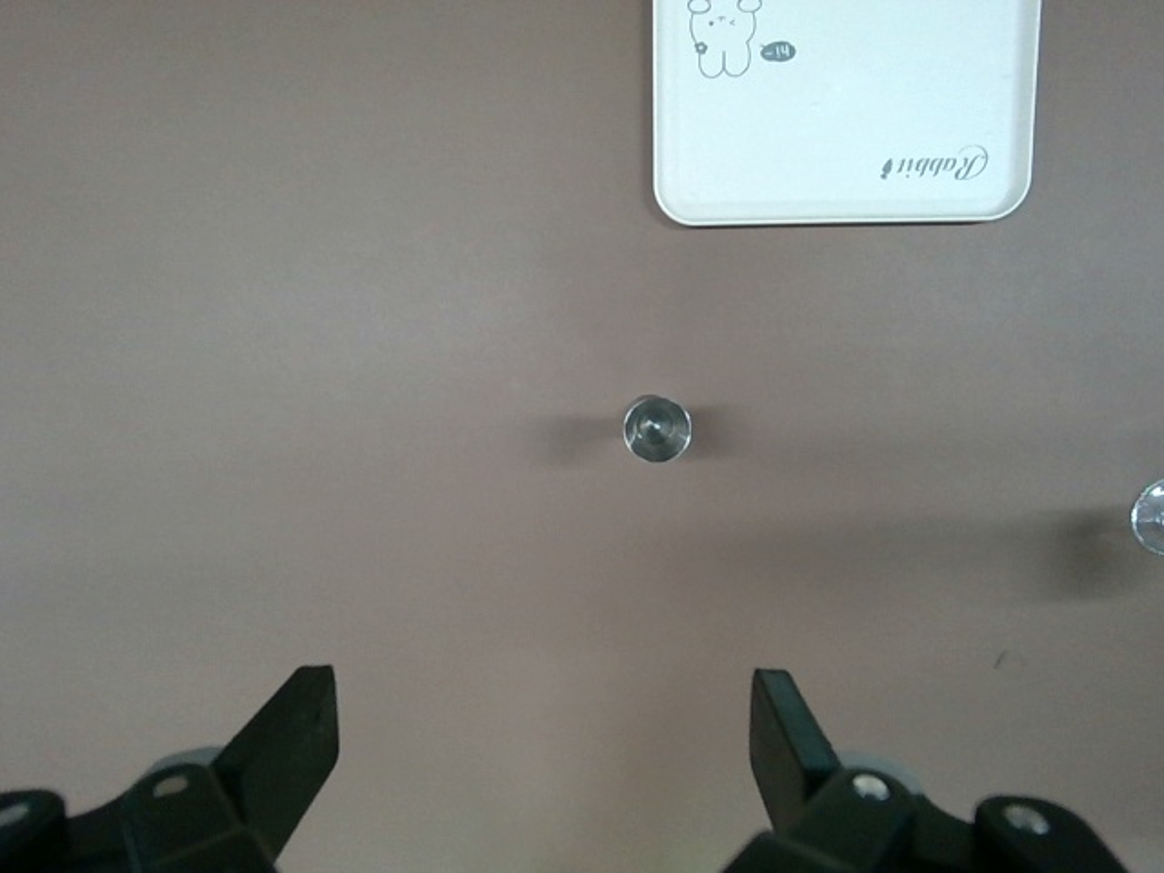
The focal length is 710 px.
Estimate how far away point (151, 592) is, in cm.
64.9
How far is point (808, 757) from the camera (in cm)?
11.5
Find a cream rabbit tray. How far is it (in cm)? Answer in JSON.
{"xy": [806, 110], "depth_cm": 58.0}
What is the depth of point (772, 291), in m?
0.600
